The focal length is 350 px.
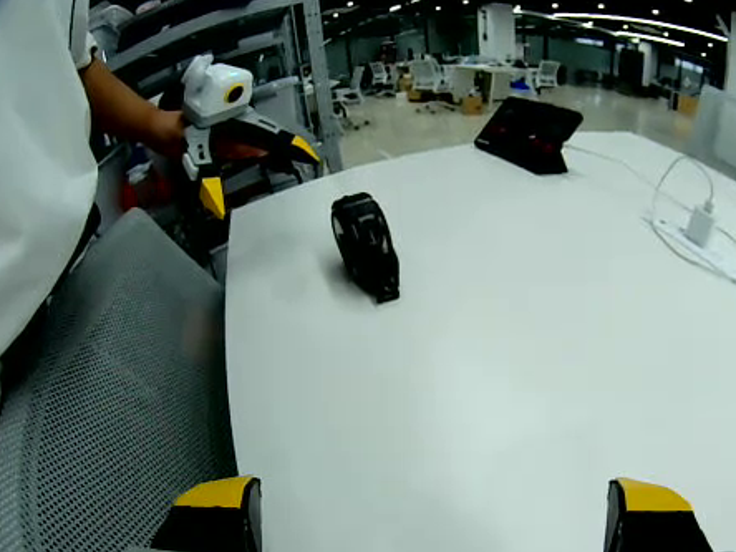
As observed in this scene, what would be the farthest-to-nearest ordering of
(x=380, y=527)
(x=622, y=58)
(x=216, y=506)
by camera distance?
(x=622, y=58)
(x=380, y=527)
(x=216, y=506)

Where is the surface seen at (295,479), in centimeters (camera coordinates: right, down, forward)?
(-5.5, 13.6, 20.8)

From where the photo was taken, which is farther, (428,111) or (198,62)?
(428,111)

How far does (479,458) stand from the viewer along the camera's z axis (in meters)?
0.198

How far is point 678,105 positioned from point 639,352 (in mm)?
6071

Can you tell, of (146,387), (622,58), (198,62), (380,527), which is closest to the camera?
(380,527)

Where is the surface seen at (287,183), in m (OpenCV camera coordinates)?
(-0.249, -0.280, 1.020)

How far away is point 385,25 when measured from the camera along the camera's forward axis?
4.660 metres

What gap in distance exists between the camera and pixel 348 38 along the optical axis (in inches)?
185.57

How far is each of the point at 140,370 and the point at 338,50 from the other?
588.9 centimetres

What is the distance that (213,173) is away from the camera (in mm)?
338

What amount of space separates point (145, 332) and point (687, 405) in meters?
0.466

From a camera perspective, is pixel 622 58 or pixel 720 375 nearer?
pixel 720 375

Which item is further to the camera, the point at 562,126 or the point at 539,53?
the point at 539,53

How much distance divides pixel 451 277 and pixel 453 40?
6226 mm

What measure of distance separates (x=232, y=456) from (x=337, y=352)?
5.55 inches

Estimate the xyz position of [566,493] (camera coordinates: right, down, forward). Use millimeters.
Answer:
(119, 136, 162)

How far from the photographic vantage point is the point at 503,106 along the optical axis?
2.160ft

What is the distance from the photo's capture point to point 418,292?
0.342 meters

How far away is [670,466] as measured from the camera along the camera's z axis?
0.147 meters

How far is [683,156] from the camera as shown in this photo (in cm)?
64.3

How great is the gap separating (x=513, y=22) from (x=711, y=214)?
5.738 metres

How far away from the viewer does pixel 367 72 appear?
453.5 cm
